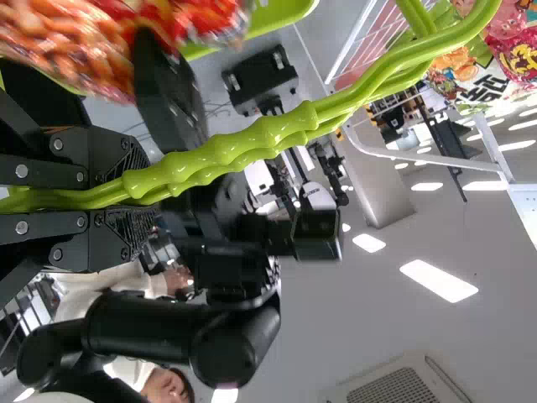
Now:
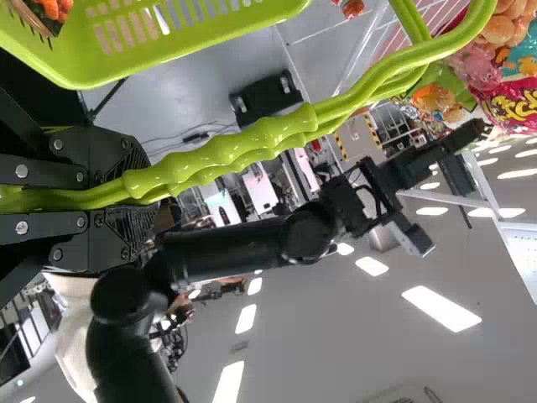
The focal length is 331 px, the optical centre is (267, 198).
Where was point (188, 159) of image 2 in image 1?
moved
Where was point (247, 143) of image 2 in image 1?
moved
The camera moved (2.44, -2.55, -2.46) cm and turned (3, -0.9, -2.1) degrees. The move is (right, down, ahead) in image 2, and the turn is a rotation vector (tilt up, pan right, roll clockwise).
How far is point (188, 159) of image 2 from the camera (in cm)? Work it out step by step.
In image 1: it moved, so can't triangulate
Depth by eye ≈ 15.7 cm
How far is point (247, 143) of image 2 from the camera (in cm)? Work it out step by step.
In image 1: it moved, so can't triangulate
Depth by eye ≈ 15.8 cm
